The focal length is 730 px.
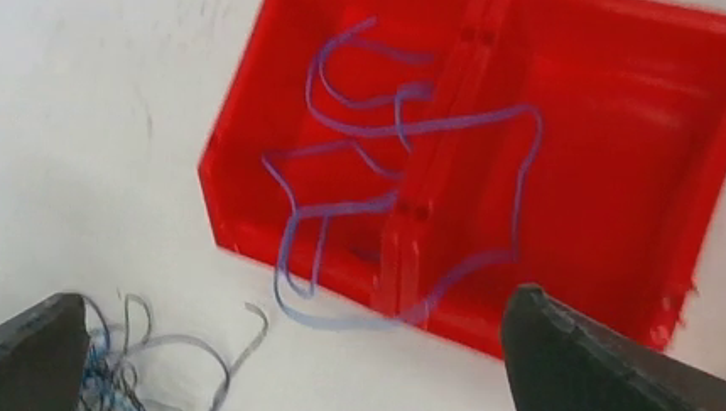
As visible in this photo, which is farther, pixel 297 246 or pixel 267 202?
pixel 267 202

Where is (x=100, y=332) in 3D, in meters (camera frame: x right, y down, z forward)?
(-0.180, 0.086, 0.483)

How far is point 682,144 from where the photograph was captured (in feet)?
1.27

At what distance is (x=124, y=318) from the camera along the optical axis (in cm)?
47.8

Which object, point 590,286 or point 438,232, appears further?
point 590,286

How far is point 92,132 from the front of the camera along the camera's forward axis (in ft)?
1.68

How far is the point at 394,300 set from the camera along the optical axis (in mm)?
374

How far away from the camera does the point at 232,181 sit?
0.40 meters

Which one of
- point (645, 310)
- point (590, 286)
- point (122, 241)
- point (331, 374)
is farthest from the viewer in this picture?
point (122, 241)

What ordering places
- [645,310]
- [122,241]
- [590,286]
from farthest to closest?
[122,241]
[590,286]
[645,310]

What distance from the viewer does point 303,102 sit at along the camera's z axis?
17.61 inches

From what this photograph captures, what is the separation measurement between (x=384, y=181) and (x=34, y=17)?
0.32 meters

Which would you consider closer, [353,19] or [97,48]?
[353,19]

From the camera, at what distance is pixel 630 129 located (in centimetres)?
39.9

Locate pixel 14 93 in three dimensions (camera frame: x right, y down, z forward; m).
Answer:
(-0.270, -0.086, 0.542)

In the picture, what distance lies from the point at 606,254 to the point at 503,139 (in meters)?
0.08

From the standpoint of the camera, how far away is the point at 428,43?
0.44 metres

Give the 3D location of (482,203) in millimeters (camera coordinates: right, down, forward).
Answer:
(65, -1, 414)

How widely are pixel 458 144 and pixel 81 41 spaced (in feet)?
1.07

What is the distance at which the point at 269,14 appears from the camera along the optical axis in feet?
1.28

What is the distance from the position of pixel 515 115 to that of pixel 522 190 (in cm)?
4.2

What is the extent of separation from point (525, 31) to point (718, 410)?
1.055 ft

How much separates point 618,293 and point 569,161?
74 millimetres
